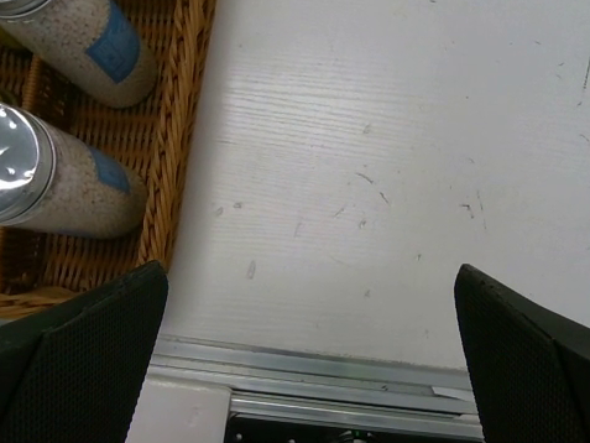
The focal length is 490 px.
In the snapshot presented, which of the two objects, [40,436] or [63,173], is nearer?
[40,436]

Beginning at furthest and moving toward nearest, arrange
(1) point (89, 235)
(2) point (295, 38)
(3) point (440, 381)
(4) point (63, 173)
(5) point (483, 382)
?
(2) point (295, 38) → (3) point (440, 381) → (1) point (89, 235) → (4) point (63, 173) → (5) point (483, 382)

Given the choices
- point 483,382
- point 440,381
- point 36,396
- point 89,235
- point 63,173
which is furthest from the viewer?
point 440,381

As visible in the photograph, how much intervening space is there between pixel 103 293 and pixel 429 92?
1.092 ft

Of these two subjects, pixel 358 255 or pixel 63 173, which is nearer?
pixel 63 173

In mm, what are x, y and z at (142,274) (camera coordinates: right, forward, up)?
(-42, 136, -14)

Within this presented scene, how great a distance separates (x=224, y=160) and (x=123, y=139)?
0.264 ft

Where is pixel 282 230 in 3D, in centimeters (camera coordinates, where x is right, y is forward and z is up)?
(-0.9, 38.0, -0.7)

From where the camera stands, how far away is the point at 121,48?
32.0 centimetres

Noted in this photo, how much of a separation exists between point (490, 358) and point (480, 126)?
0.31m

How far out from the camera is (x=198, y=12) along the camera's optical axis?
1.109 ft

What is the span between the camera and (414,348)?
0.37 meters

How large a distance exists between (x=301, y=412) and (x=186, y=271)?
5.46 inches

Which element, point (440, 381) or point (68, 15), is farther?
point (440, 381)

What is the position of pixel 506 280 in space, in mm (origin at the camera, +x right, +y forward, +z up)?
(167, 370, -46)

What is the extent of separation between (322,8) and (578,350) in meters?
0.37

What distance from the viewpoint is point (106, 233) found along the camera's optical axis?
33.9cm

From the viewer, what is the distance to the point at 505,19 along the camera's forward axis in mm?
388

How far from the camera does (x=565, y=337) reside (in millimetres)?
86

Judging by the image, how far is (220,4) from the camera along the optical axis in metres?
0.40

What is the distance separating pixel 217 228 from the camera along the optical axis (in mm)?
382

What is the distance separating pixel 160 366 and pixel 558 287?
316 mm

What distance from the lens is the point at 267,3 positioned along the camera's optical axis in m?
0.40
